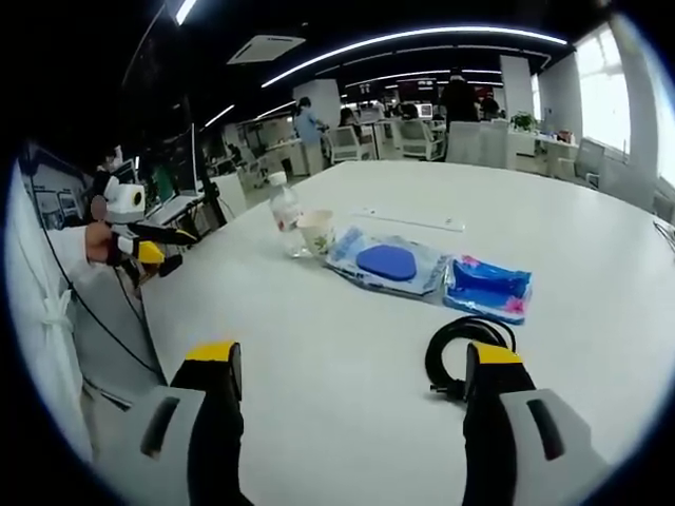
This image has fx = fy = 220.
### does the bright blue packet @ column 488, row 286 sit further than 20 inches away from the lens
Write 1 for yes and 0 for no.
0

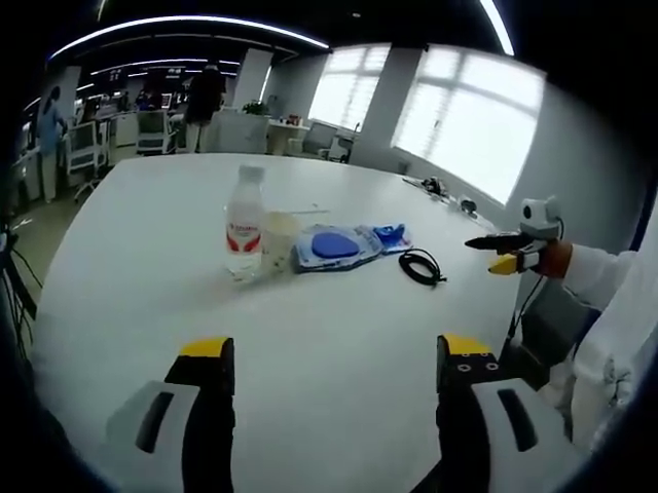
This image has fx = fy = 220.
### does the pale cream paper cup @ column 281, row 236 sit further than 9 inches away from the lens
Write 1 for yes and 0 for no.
1

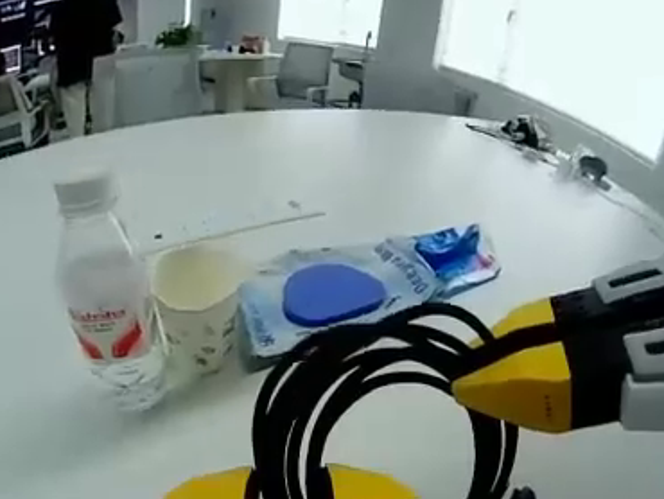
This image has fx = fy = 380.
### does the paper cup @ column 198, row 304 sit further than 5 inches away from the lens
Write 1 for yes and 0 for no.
1

